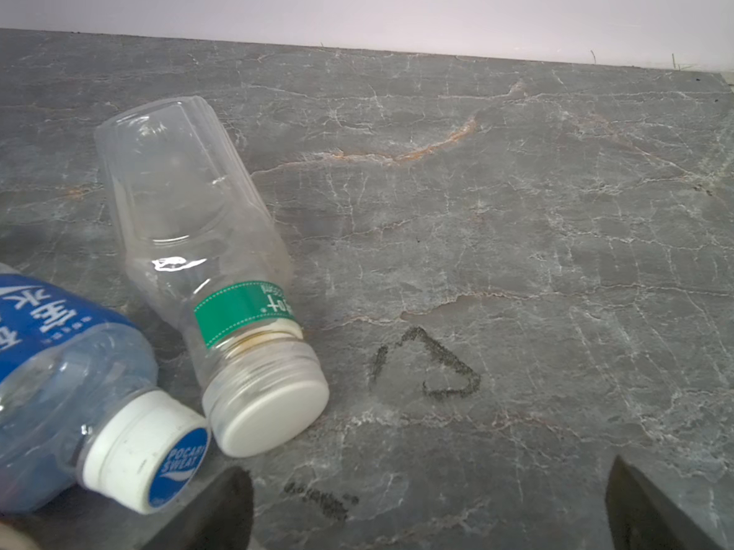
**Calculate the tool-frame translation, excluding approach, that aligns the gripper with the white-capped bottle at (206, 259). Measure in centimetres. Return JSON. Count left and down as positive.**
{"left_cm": 8.6, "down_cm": -1.1}

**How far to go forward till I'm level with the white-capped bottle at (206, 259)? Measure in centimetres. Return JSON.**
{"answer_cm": 8.5}

